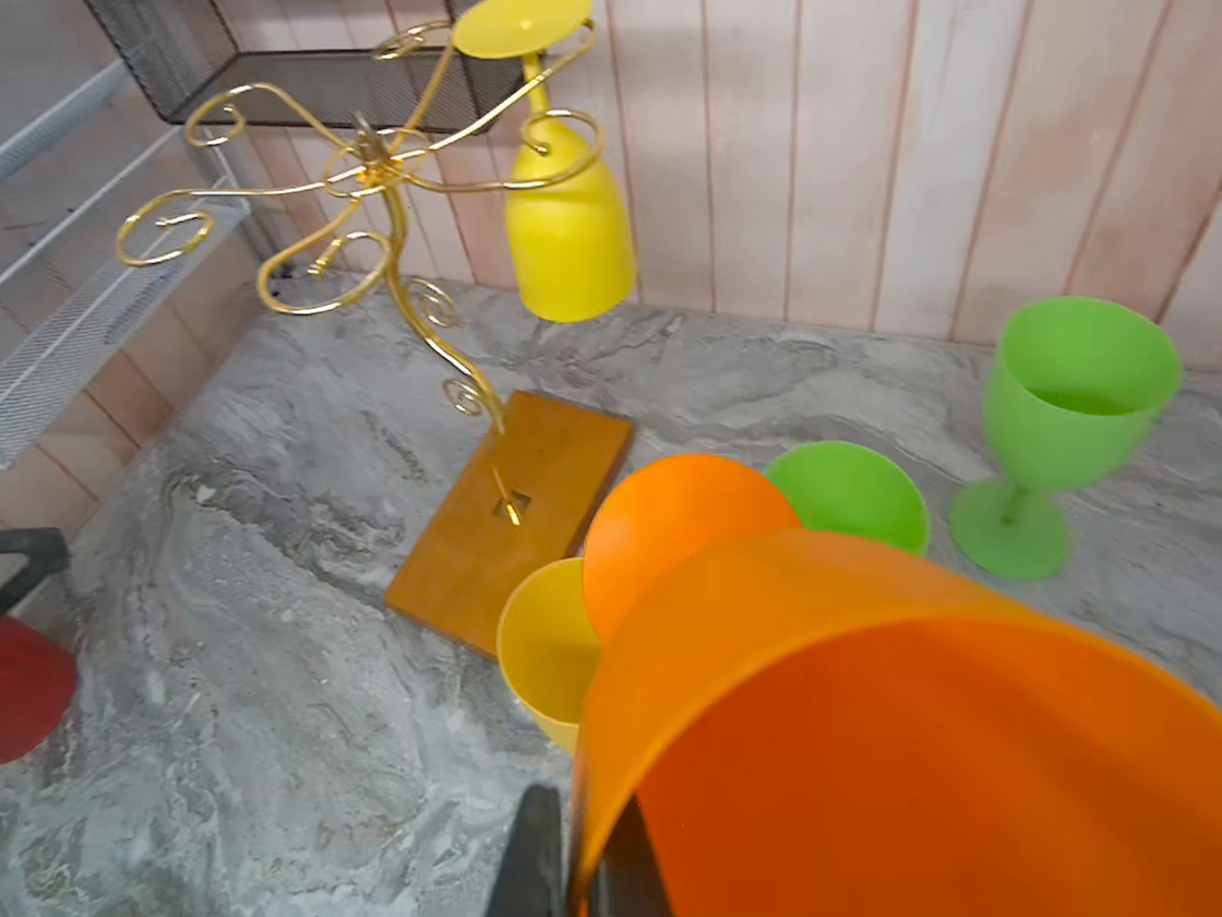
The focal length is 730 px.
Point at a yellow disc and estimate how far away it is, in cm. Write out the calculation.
Position in the image: (528, 18)
Opposite edges: (452, 35), (591, 6)
Size in pixels = sqrt((591 - 452)^2 + (35 - 6)^2) = 142 px
Physical size ≈ 7.5 cm
Depth = focal length * physical size / size in pixels = 730 * 7.5 / 142 = 38.6 cm
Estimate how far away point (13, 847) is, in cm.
53.4
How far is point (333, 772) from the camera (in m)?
0.518
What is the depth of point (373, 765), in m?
0.514
